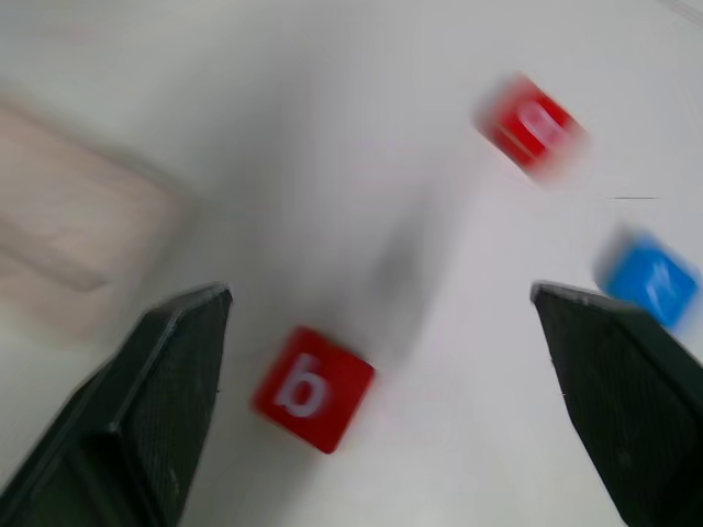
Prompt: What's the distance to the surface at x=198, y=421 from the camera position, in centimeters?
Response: 8.0 cm

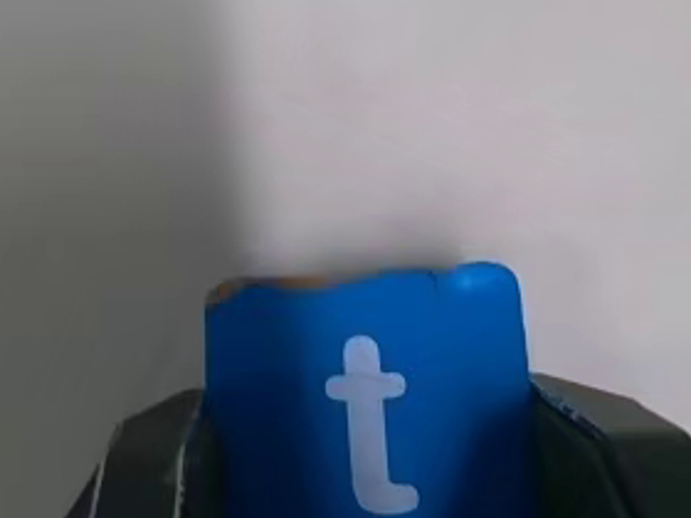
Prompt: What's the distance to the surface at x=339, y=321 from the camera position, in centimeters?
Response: 9.5 cm

